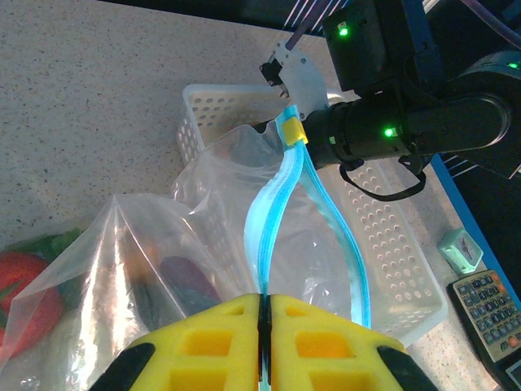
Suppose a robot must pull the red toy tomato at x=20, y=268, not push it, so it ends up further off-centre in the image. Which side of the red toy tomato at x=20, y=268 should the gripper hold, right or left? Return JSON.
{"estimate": "left"}
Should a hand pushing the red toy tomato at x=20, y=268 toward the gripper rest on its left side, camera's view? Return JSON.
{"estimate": "yes"}
